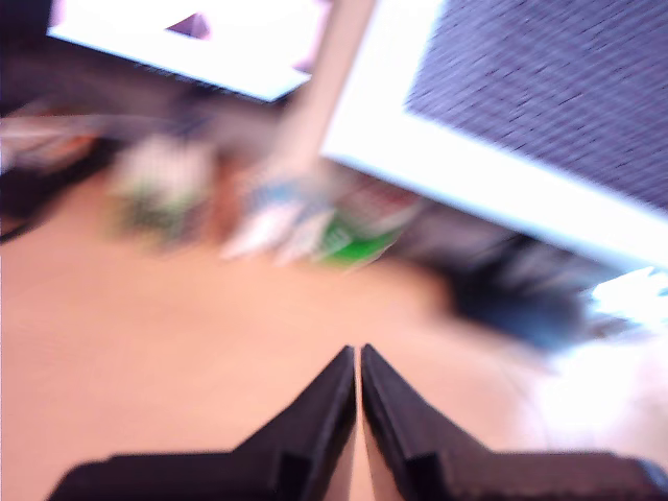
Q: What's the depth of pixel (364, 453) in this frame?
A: Relative to the camera, pixel (364, 453) sits at a depth of 35.5 cm.
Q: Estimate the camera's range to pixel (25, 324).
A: The estimated depth of pixel (25, 324) from the camera is 34.1 cm.
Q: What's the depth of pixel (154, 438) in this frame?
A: Along the camera's viewing axis, pixel (154, 438) is 29.7 cm out.
